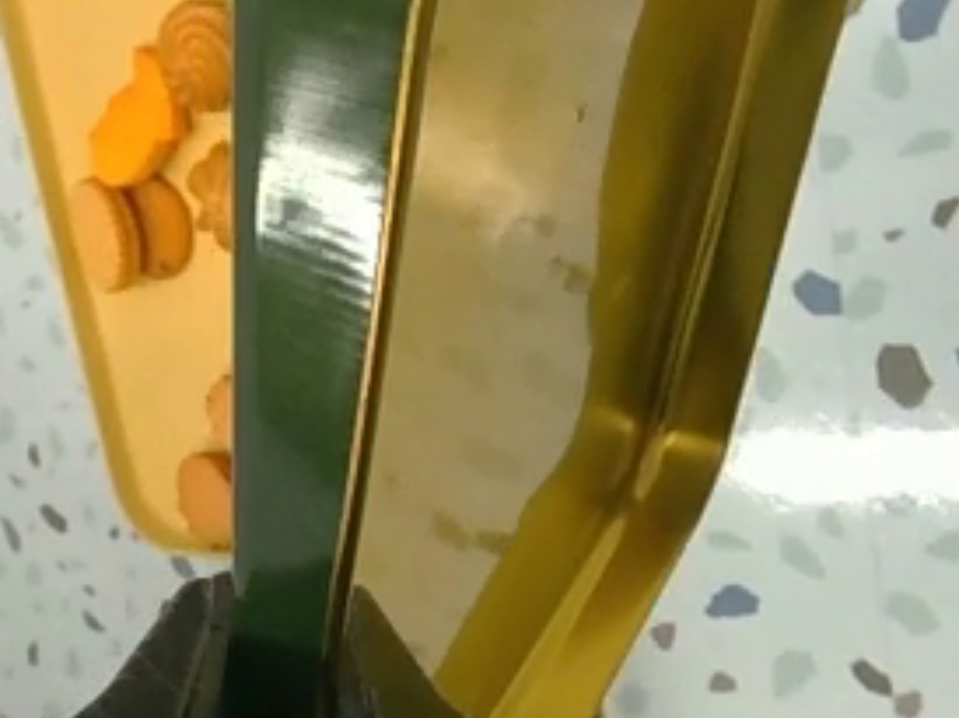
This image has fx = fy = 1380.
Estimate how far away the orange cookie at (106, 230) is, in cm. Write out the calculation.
Physical size ≈ 4.3 cm
Edges: (106, 187), (106, 288)
Size in the image = 288 - 187 = 101 px
Distance from the camera = focal length · physical size / size in the image = 1380 · 4.3 / 101 = 58.8 cm
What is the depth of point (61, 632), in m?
0.718
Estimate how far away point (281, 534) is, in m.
0.119
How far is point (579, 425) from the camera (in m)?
0.238
